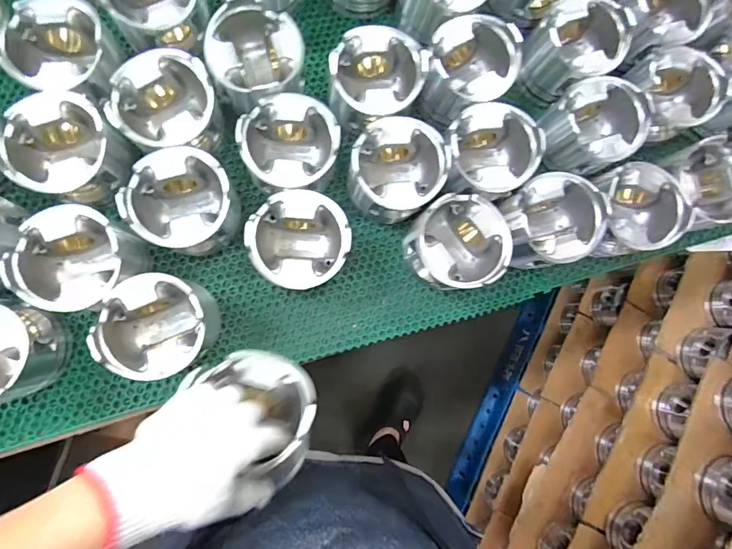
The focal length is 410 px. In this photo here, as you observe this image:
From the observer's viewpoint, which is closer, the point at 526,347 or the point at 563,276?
the point at 563,276

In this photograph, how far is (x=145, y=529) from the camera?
259 millimetres

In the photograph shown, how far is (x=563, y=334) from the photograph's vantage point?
1092 millimetres

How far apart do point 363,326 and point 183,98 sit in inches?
14.40

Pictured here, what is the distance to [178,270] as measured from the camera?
52.7cm

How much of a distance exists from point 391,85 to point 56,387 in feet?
1.864

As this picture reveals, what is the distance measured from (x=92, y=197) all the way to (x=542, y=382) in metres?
1.052

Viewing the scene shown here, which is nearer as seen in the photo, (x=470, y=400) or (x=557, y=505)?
(x=557, y=505)

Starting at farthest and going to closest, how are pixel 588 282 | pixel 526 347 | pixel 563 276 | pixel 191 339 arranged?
pixel 526 347
pixel 588 282
pixel 563 276
pixel 191 339

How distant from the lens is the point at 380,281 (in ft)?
1.842

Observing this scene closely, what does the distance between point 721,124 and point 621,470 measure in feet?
2.075

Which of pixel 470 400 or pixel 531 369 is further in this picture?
pixel 470 400

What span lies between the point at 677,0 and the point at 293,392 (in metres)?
0.715

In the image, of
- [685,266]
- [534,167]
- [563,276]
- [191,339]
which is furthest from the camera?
[685,266]

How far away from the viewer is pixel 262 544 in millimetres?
318

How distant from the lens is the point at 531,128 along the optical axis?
0.497 m

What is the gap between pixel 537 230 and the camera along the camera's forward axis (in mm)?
568

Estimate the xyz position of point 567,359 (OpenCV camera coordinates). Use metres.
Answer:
(0.500, 0.209, 1.039)

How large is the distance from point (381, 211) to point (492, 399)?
923mm

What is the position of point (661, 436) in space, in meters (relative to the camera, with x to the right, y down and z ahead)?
(0.552, 0.302, 0.787)

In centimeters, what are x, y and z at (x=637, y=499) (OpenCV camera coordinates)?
(50.4, 41.8, 78.3)

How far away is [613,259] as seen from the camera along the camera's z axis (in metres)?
0.599

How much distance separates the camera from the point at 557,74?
55.9 cm
